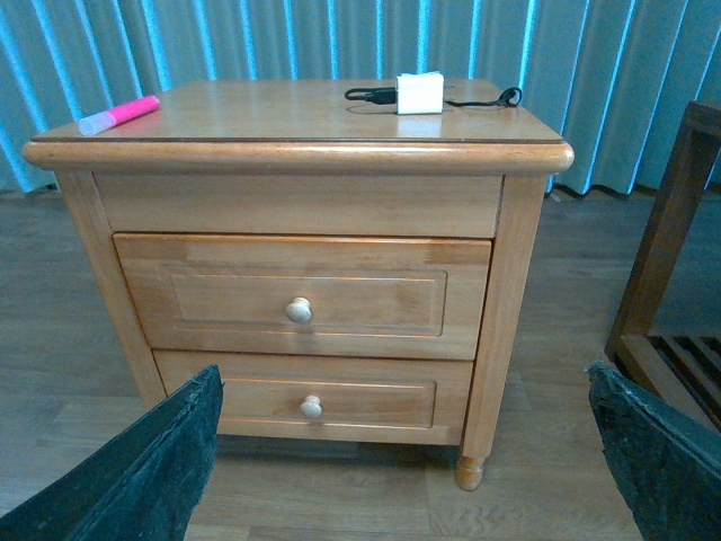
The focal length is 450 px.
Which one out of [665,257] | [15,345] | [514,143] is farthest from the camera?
[15,345]

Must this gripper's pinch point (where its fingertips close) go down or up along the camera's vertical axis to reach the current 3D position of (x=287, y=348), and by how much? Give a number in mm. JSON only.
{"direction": "down", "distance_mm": 58}

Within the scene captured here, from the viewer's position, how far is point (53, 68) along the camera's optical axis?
1453 mm

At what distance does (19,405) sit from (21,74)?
4.070 feet

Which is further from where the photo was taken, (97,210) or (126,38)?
(126,38)

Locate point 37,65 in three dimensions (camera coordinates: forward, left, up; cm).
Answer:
(145.7, 106.1, 69.0)

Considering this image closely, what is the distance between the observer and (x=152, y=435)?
0.07 meters

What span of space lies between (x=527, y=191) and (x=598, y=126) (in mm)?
1355

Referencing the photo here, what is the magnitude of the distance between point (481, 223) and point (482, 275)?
5.4 cm

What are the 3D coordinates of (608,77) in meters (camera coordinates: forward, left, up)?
(1.413, -0.788, 0.633)

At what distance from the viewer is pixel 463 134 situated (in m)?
0.39

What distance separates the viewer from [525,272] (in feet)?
1.42

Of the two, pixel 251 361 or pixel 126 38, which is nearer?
pixel 251 361

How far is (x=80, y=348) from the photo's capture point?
914 millimetres

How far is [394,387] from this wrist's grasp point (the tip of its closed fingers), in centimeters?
43.7

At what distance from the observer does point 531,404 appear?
2.512 ft

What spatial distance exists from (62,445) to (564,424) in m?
0.81

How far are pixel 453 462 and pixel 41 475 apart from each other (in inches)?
24.39

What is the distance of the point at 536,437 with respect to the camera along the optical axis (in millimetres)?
706

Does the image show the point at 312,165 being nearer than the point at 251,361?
Yes

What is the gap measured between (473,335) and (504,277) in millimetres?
73

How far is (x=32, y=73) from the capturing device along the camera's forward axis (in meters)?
1.47

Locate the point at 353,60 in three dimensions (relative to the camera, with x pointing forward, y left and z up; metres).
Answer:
(1.467, 0.026, 0.709)

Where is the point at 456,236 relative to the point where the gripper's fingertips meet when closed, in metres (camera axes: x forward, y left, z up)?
(0.315, -0.081, 0.059)

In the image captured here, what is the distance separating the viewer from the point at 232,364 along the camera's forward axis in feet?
1.71

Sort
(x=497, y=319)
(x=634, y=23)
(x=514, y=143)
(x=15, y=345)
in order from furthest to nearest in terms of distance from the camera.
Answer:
(x=634, y=23)
(x=15, y=345)
(x=497, y=319)
(x=514, y=143)

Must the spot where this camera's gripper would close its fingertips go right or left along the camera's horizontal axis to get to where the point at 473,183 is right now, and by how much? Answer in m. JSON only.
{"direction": "right", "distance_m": 0.089}
